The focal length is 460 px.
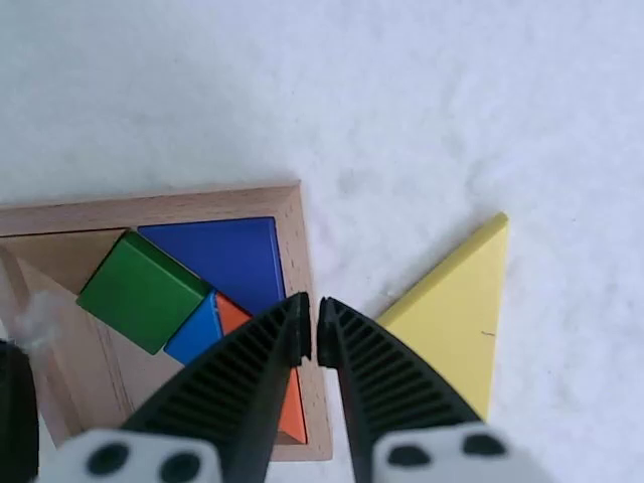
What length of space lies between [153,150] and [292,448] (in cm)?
14.0

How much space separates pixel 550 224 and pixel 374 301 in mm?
66

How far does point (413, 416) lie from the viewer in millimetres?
86

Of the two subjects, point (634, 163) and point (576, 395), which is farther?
point (576, 395)

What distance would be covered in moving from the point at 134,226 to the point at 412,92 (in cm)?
10.6

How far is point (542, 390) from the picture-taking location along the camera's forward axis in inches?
7.12

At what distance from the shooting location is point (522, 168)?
14.6 centimetres

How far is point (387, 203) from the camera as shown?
0.155 meters

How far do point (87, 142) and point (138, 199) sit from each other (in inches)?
1.09

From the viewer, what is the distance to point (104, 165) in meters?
0.165

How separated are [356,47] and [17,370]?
156 millimetres

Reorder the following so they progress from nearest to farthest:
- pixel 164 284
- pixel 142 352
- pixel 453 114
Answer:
pixel 453 114 < pixel 164 284 < pixel 142 352

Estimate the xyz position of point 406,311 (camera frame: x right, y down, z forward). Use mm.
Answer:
(32, 28, 165)

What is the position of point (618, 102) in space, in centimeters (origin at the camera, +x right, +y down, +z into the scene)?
(9.0, -3.9, 13.6)

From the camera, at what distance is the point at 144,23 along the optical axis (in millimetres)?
143

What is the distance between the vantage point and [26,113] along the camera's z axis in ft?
0.525

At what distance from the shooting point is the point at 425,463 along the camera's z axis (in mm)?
73

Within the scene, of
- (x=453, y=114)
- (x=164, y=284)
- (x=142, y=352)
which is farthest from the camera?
(x=142, y=352)

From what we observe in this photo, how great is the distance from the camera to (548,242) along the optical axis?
0.511ft

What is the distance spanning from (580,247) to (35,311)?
0.674 ft

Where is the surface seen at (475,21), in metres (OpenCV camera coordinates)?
(0.045, -0.061, 0.131)

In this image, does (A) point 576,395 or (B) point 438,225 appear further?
(A) point 576,395

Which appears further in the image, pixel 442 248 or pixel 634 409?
pixel 634 409
